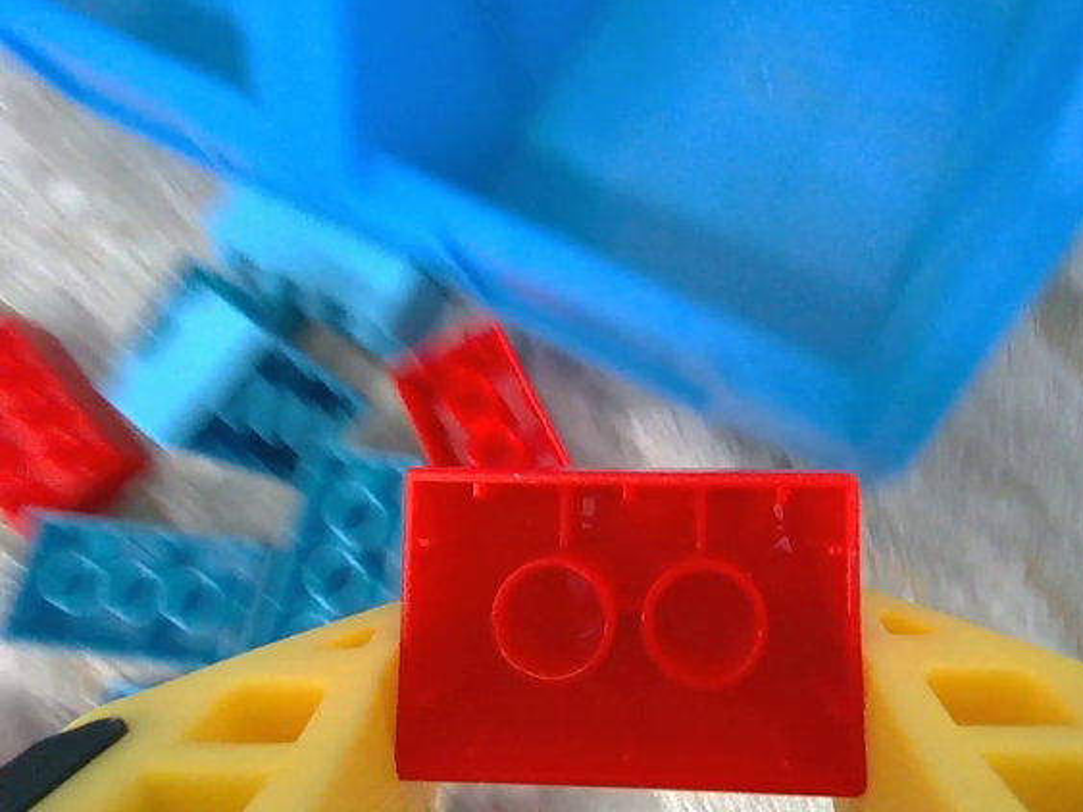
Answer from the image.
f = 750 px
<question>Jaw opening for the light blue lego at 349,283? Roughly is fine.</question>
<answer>Something like 0.03m.</answer>
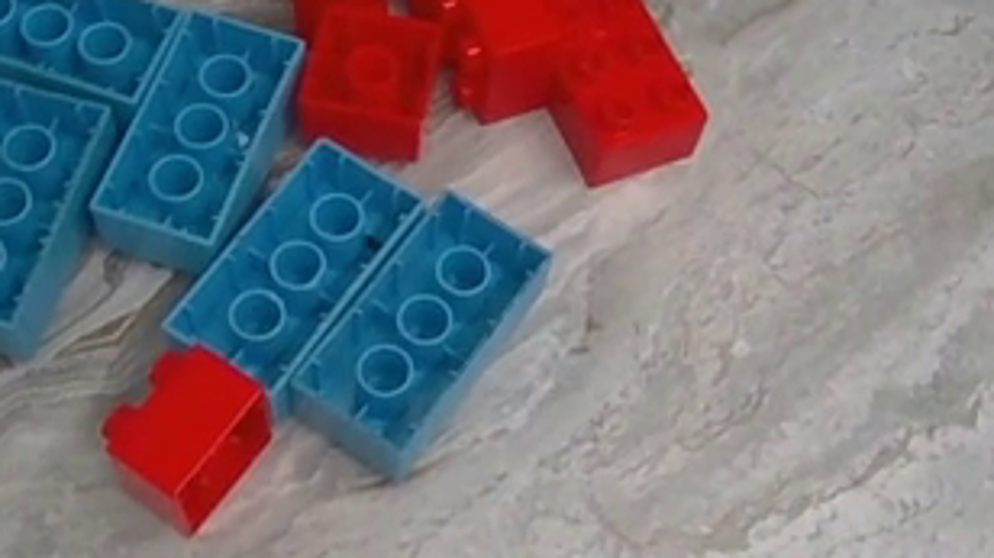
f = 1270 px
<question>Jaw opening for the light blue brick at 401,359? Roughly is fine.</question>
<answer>Something like 0.04m.</answer>
